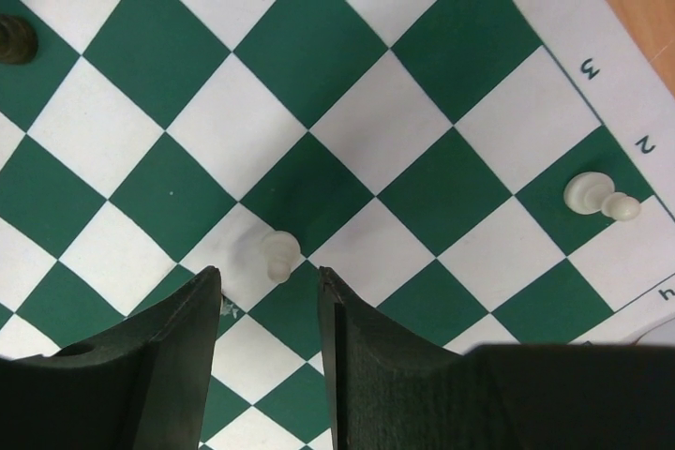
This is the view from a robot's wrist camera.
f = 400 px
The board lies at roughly 144mm from the camera.
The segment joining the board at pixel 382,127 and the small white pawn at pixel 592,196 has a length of 80mm.
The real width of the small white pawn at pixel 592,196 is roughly 13mm.
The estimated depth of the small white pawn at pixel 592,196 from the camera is 143mm.
